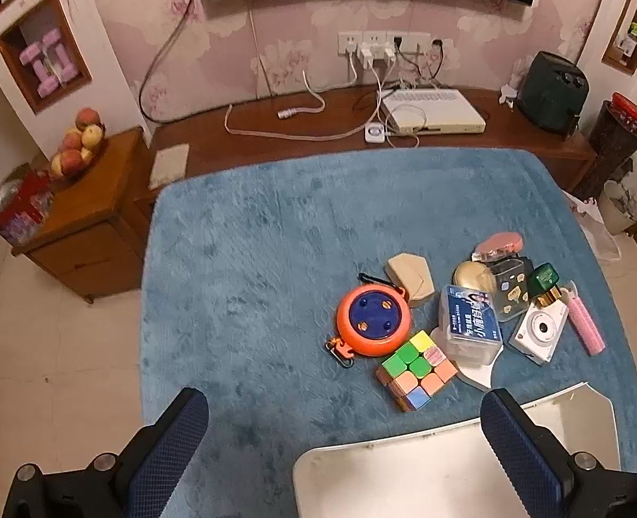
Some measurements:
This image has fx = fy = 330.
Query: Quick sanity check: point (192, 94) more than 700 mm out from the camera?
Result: yes
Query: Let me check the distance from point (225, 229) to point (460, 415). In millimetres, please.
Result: ~366 mm
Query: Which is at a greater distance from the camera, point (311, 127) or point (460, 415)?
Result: point (311, 127)
